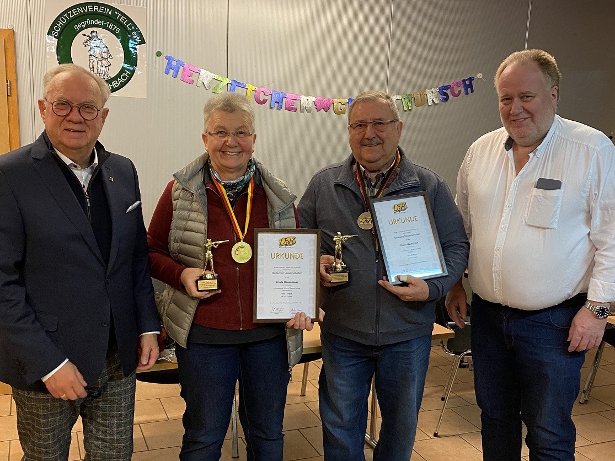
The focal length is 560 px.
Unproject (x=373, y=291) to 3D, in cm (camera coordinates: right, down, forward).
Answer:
(25, 24, 213)

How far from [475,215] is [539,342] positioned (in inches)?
21.3

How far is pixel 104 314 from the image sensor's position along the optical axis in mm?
1793

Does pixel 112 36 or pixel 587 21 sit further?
pixel 587 21

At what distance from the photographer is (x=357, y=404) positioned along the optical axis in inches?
89.1

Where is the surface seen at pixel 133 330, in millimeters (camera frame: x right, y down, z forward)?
(-611, 349, 1939)

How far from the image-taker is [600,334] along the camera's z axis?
2033mm

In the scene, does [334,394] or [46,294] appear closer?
[46,294]

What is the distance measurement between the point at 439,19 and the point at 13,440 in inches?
168

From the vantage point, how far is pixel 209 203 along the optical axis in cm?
204

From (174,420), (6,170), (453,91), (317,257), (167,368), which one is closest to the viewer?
(6,170)

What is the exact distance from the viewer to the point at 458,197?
2.45 meters

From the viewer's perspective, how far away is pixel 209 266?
196cm

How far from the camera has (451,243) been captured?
87.0 inches

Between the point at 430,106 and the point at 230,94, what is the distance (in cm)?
301

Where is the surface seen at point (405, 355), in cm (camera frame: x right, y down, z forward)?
(38, 48, 215)

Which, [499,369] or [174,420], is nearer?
[499,369]

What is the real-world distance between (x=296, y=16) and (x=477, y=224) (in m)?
2.65

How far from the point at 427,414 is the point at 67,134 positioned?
9.37 feet

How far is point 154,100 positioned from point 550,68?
109 inches

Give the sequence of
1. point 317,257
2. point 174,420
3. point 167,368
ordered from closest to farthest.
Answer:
point 317,257 → point 167,368 → point 174,420

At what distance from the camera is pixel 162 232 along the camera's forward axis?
7.02 ft

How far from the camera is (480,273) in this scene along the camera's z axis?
2.22 meters
